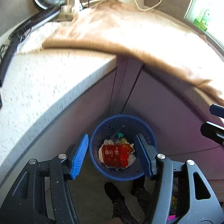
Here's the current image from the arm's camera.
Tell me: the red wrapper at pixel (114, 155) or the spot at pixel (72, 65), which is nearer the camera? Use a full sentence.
Looking at the red wrapper at pixel (114, 155) and the spot at pixel (72, 65), what sits nearer the lens is the spot at pixel (72, 65).

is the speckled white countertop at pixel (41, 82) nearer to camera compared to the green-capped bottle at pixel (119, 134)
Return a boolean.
True

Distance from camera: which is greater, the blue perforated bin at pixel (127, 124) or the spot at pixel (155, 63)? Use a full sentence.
Between the blue perforated bin at pixel (127, 124) and the spot at pixel (155, 63), the one lying at greater depth is the blue perforated bin at pixel (127, 124).

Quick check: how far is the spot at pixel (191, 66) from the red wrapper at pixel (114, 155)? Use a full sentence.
The 3D distance between the spot at pixel (191, 66) and the red wrapper at pixel (114, 155) comes to 47 centimetres.

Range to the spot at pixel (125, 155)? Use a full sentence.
From where the picture was taken, the spot at pixel (125, 155) is about 49 centimetres away.

